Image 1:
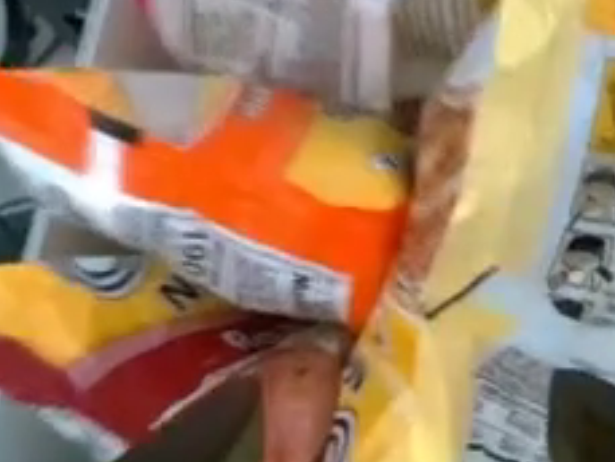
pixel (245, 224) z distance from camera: 0.162 m
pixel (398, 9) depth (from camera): 0.171 m
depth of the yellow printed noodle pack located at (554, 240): 0.122 m
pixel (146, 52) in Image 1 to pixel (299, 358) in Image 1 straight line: 0.107 m
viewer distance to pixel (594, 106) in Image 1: 0.122 m
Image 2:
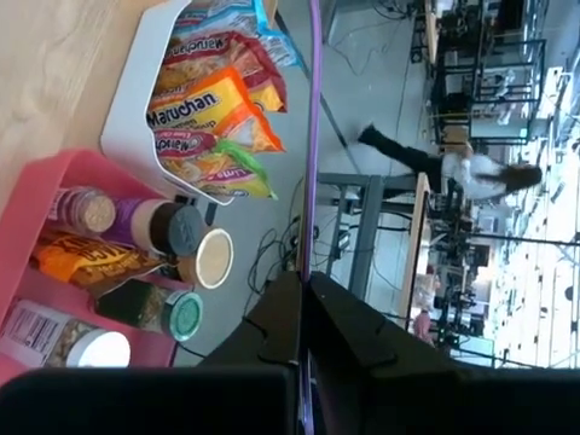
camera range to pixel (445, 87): 5.612 m
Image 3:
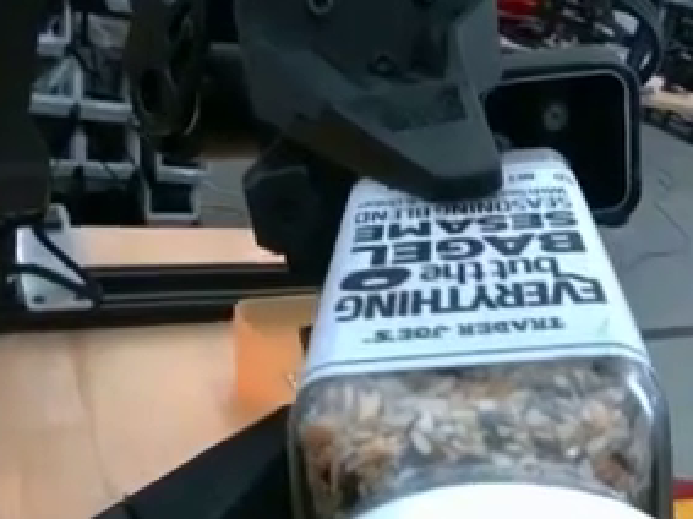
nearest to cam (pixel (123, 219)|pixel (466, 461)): pixel (466, 461)
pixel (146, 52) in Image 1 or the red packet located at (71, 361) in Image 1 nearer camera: the red packet located at (71, 361) in Image 1
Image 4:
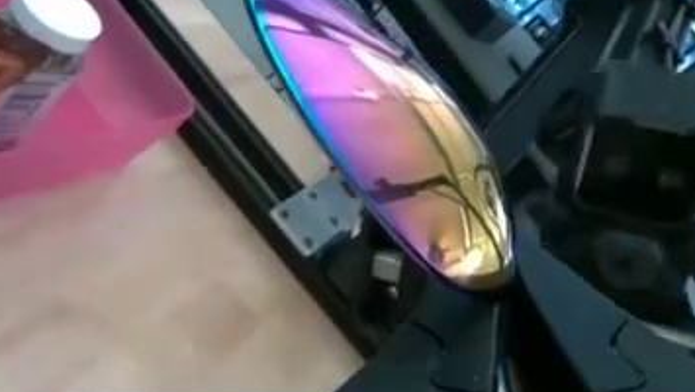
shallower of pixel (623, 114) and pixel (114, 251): pixel (623, 114)
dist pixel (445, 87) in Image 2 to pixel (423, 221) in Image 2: 3.718 m
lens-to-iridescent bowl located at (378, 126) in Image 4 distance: 0.085 m
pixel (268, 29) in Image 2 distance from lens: 0.391 m
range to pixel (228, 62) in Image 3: 0.310 m
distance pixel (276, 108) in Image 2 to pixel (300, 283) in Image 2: 0.360 m
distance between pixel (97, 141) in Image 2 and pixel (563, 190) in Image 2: 5.279 m
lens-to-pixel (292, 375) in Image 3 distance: 0.670 m
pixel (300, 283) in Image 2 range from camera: 0.096 m
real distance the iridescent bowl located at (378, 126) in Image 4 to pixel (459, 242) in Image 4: 0.019 m
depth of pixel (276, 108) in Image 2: 0.428 m
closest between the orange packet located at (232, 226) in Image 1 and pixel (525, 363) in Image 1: pixel (525, 363) in Image 1
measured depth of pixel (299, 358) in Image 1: 0.150 m
